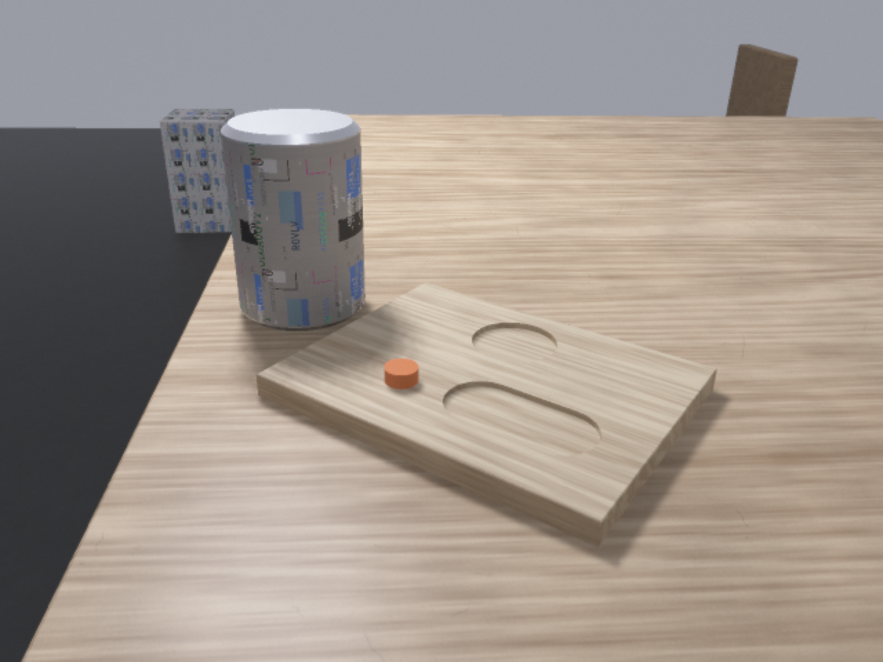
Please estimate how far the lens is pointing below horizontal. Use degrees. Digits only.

27

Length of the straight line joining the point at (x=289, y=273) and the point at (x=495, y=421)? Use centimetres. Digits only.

15

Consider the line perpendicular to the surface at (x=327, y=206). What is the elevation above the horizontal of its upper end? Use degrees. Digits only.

0

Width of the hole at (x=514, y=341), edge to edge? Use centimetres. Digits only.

4

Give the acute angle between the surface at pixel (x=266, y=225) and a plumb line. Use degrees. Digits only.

0

